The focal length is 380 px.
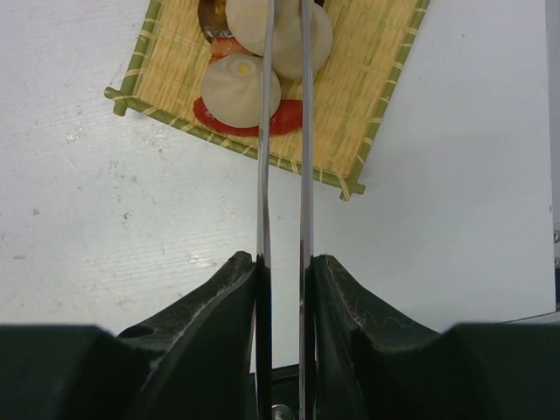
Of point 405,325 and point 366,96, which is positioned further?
point 366,96

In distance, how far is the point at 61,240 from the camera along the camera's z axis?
34.4cm

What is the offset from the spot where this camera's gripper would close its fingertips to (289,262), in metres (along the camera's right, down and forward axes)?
(0.008, 0.032, 0.211)

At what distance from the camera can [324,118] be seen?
0.329 meters

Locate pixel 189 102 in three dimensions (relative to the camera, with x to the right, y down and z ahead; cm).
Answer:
(-7.6, -9.0, 32.0)

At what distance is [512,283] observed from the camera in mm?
377

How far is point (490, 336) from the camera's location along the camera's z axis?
0.032m

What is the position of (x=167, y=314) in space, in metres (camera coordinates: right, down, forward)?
(-0.024, 0.023, 0.083)

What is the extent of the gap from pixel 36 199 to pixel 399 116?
330 mm

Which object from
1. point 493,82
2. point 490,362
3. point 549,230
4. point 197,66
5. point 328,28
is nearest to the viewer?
point 490,362

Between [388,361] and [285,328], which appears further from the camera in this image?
[285,328]

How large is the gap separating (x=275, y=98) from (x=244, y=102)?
28 millimetres

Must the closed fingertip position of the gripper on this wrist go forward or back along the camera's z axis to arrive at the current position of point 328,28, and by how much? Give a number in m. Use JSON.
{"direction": "forward", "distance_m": 0.130}

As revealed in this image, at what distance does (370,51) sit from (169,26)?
168mm

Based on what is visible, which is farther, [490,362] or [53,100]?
[53,100]

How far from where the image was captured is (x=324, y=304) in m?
0.096

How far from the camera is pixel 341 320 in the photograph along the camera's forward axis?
0.078 meters

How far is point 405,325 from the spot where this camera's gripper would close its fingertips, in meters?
0.078

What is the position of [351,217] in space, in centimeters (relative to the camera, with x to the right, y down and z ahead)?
(6.7, 0.7, 35.5)

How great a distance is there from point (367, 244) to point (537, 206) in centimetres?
17.5

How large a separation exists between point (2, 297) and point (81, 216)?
108 millimetres

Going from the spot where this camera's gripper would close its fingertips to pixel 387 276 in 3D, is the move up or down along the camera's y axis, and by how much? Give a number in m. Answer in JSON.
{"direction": "down", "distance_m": 0.047}

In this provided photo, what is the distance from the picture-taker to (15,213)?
0.337m

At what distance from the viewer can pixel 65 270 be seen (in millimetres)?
349

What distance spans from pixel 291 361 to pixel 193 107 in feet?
0.848

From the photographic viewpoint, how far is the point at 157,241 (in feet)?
1.148

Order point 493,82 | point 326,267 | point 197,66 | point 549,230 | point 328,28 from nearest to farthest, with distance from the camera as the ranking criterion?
1. point 326,267
2. point 328,28
3. point 197,66
4. point 493,82
5. point 549,230
